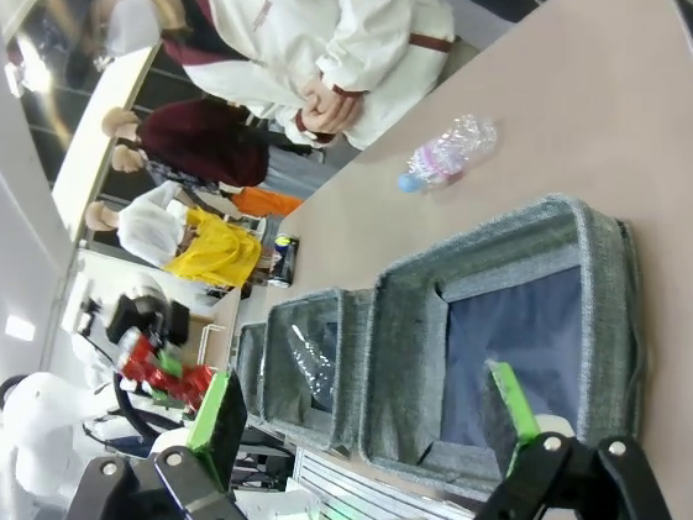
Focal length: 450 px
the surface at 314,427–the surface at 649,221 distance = 61.9 centimeters.
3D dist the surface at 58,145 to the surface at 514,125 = 578.5 centimeters.
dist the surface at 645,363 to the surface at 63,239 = 584.6 centimeters.
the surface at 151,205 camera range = 263.9 centimeters.
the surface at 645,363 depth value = 27.9 centimeters.
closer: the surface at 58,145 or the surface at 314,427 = The surface at 314,427.
